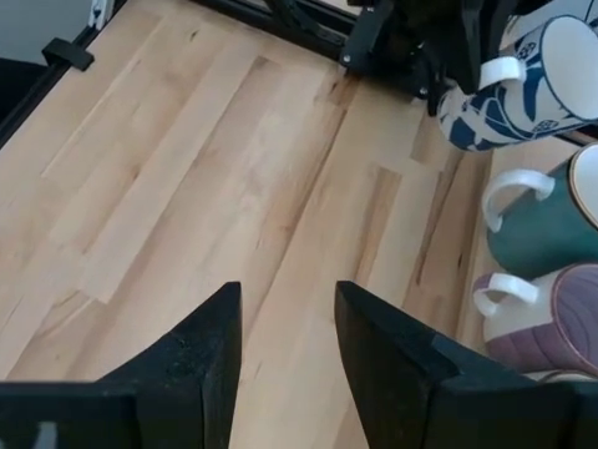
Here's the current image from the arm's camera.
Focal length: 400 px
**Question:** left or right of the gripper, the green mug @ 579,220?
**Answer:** It's right for the green mug @ 579,220.

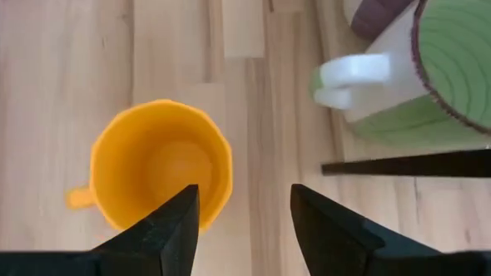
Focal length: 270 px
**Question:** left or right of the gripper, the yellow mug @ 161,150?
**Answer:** It's left for the yellow mug @ 161,150.

